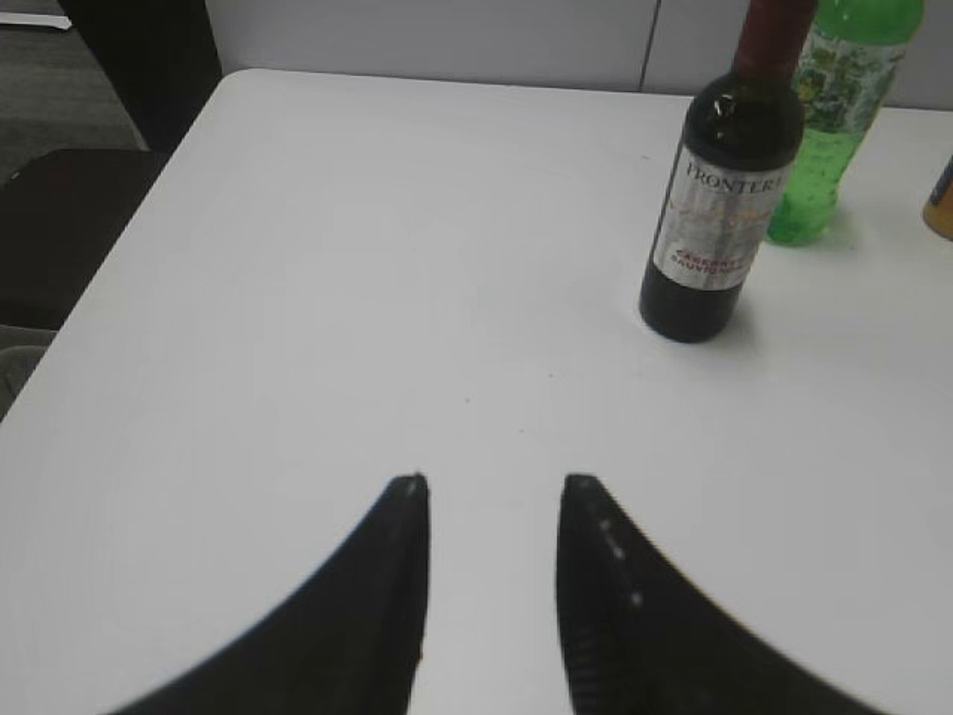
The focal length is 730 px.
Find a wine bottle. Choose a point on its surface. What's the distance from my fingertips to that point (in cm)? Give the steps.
Where the fingertips would meet: pixel (494, 532), depth ≈ 12.0 cm
Wine bottle: pixel (742, 130), depth ≈ 35.3 cm
Ahead = object depth - fingertip depth = 35.3 - 12.0 = 23.3 cm
Right of the fingertips ≈ 12.3 cm
Down from the fingertips ≈ -13.1 cm
Straight-line distance = √(ahead² + right² + down²) = √(23.3² + 12.3² + (-13.1)²) = 29.4 cm
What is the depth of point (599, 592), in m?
0.087
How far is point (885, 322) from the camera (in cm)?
48.0
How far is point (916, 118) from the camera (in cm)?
66.3
